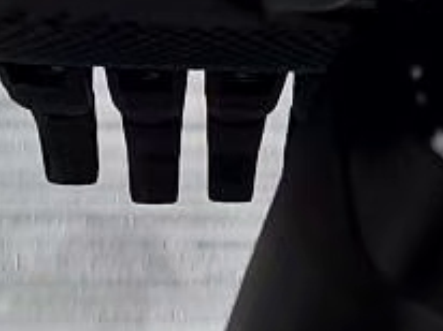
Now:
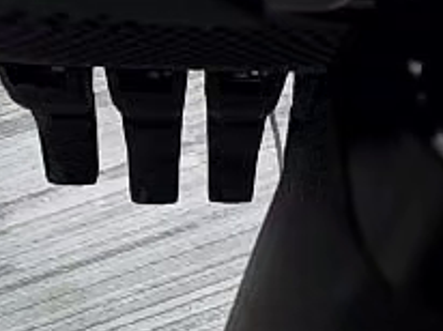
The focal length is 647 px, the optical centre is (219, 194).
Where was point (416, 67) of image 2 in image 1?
on the gripper
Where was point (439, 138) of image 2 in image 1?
on the gripper
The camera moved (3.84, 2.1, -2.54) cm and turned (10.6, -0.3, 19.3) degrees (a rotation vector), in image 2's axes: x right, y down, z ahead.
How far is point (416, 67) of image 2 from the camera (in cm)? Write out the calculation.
Same point in image 1: it moves with the camera, so can't triangulate
Depth by eye ~ 6.8 cm
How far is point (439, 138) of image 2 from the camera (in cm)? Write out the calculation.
Same point in image 1: it moves with the camera, so can't triangulate
Depth by eye ~ 7.0 cm
